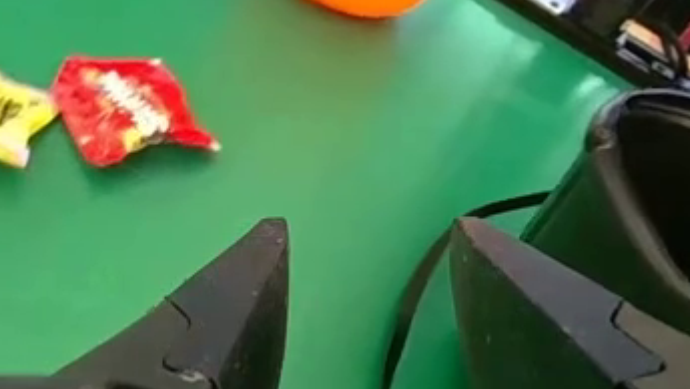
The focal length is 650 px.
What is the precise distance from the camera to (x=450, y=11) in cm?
57.3

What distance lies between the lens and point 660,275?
0.646 feet

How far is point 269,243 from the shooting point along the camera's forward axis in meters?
0.093

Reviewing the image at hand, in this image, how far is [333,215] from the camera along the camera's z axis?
345 mm

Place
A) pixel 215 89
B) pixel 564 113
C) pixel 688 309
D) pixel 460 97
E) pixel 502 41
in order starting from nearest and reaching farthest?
pixel 688 309 < pixel 215 89 < pixel 460 97 < pixel 564 113 < pixel 502 41

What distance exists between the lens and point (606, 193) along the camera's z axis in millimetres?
212

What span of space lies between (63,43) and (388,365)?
242 mm

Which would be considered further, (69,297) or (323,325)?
(323,325)

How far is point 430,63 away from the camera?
1.621 feet

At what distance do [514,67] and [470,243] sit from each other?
48.6 cm

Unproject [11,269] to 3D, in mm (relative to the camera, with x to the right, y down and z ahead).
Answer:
(-132, 30, 249)

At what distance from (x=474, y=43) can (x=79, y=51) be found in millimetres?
330

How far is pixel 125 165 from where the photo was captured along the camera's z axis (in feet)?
1.007

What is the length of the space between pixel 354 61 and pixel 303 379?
0.811 ft

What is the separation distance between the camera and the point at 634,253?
0.664 ft

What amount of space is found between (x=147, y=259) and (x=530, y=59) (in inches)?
16.03

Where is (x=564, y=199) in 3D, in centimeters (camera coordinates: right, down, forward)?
(7.7, 0.1, 23.9)

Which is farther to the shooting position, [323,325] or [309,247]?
[309,247]

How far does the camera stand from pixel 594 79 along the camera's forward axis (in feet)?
1.942

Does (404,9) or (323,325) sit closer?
(323,325)

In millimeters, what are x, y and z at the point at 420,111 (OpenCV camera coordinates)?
(50, -57, 446)

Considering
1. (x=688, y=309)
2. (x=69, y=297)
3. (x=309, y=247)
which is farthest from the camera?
(x=309, y=247)

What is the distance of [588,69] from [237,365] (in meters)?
0.598
